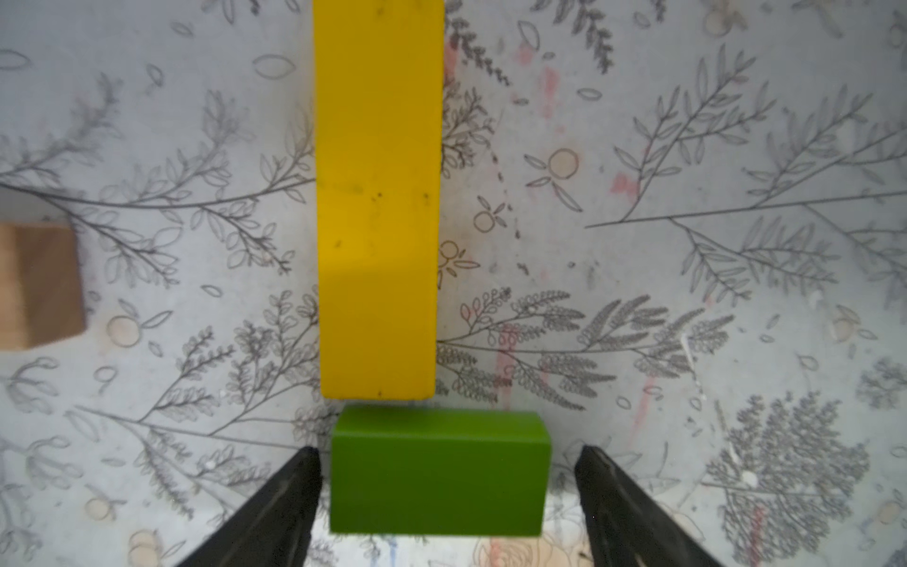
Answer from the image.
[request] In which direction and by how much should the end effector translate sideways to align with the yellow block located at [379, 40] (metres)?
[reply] left 0.016
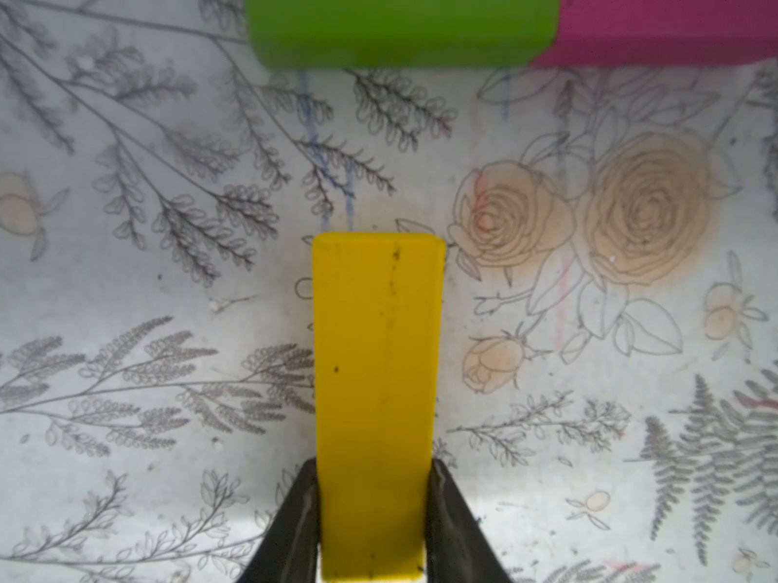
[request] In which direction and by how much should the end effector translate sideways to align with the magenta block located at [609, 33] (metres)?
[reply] right 0.047
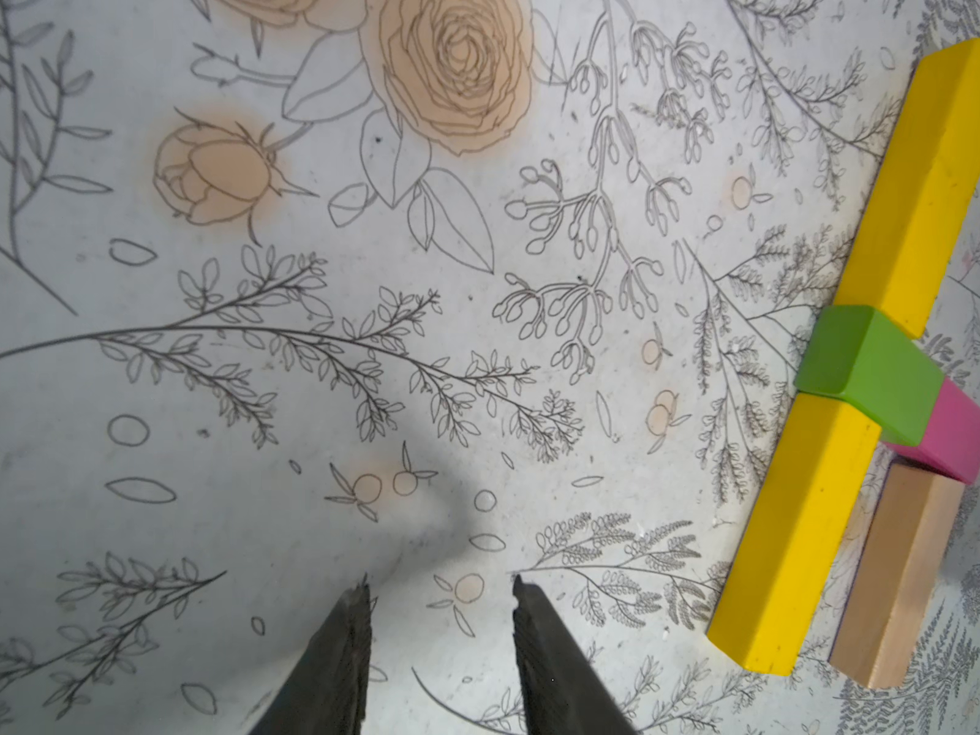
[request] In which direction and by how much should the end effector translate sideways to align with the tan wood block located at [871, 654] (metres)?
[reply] right 0.187
